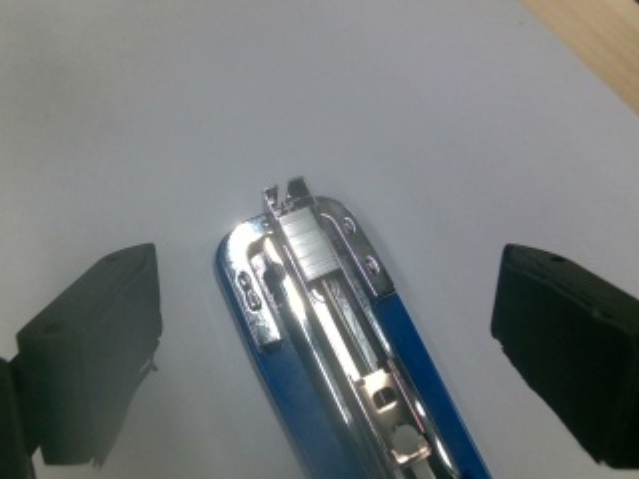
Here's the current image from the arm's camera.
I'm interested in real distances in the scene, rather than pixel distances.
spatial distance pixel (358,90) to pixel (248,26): 71 mm
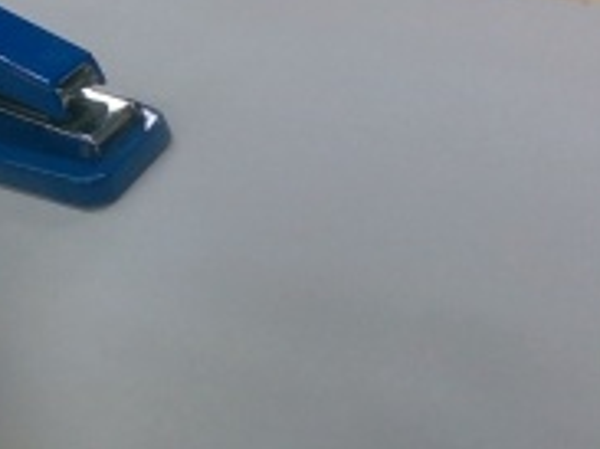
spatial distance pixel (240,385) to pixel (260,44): 175 mm
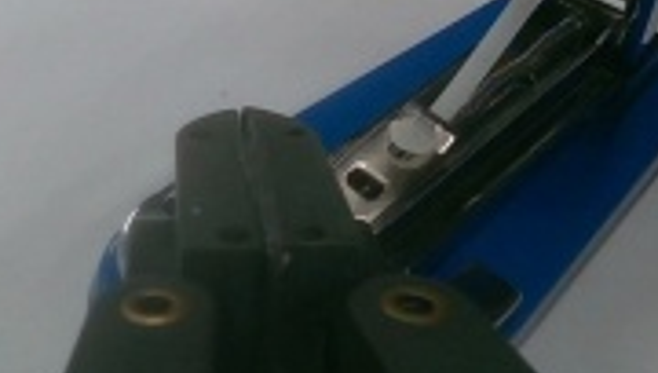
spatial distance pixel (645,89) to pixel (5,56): 136 mm
